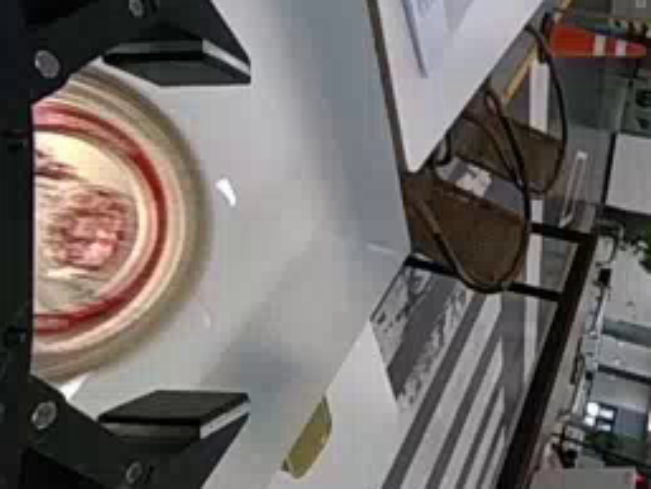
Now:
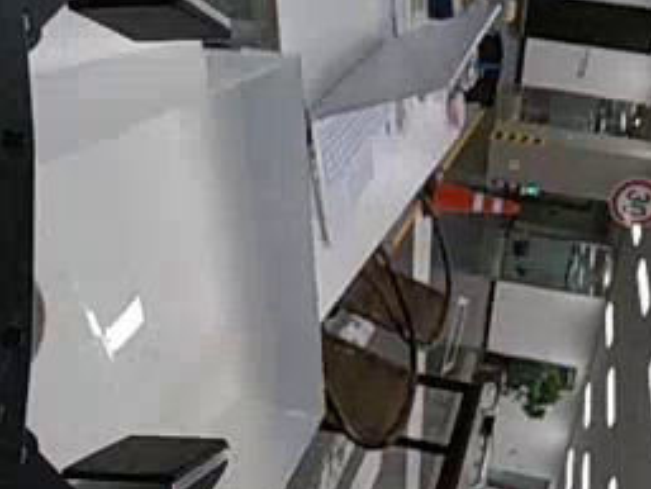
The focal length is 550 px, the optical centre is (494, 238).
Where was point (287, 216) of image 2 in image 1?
out of view
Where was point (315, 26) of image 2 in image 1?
out of view
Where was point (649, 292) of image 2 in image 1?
out of view
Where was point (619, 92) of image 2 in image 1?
out of view
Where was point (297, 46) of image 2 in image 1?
out of view
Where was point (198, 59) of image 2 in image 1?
out of view
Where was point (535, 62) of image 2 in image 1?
out of view
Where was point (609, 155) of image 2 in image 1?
out of view
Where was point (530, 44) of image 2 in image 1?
out of view
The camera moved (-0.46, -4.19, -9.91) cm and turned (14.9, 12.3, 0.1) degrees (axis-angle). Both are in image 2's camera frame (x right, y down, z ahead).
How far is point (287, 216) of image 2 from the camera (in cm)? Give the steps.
Match in image 1: out of view, so can't triangulate
Depth ≈ 41.6 cm
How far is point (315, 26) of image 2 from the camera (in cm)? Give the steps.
Match in image 1: out of view, so can't triangulate
Depth ≈ 78.5 cm
